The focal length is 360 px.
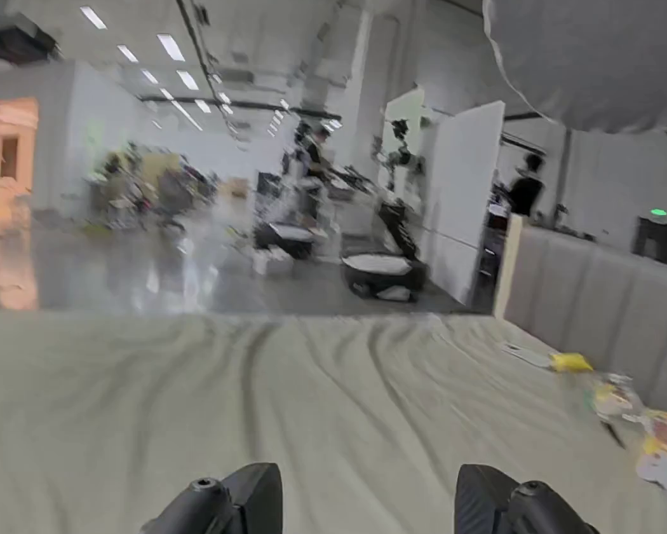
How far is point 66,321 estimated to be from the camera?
79.7 centimetres

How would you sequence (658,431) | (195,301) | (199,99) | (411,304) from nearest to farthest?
(658,431) < (195,301) < (411,304) < (199,99)

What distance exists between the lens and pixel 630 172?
587.8cm

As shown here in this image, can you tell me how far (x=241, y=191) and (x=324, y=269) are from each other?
134.58 inches

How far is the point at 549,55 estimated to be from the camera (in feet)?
3.193

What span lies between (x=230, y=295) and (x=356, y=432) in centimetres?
242.7

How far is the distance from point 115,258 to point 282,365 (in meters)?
3.691

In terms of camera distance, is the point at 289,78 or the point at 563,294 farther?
the point at 289,78

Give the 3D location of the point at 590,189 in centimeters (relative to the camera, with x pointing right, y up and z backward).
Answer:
(575.1, 194.3, -677.1)

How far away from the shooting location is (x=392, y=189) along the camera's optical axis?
9.467ft

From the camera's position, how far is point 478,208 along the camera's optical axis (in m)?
2.802

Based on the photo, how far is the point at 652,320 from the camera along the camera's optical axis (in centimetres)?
65.3

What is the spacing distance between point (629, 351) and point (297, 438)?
84.7 centimetres

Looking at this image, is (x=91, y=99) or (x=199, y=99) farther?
(x=199, y=99)

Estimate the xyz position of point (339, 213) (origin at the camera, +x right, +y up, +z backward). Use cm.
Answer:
(6.9, 67.0, -448.5)

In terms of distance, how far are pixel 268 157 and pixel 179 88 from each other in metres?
2.572

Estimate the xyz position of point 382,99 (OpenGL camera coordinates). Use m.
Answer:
(0.775, 2.864, -5.746)

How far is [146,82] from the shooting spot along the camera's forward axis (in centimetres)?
641.0

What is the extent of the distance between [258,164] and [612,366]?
6.880 m

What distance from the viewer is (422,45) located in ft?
20.130

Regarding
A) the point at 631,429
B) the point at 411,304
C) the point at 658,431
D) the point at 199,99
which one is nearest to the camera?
the point at 658,431

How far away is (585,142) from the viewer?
647.0 centimetres
